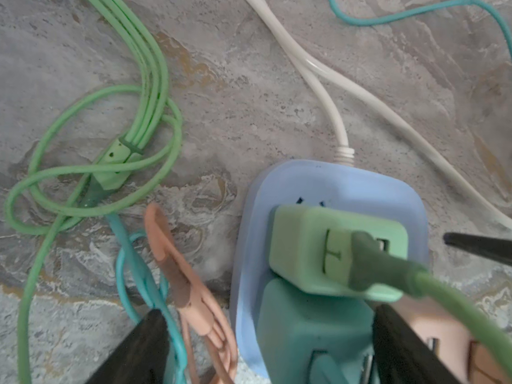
The way the teal plug at pixel (x=313, y=344) must go, vertically in the frame, to land at the blue socket at pixel (x=252, y=229) is up.
The correct sideways move for the gripper to line up with the teal plug at pixel (x=313, y=344) is to the right.
toward the teal plug at pixel (x=313, y=344), the camera-relative depth direction for the blue socket at pixel (x=252, y=229): closer
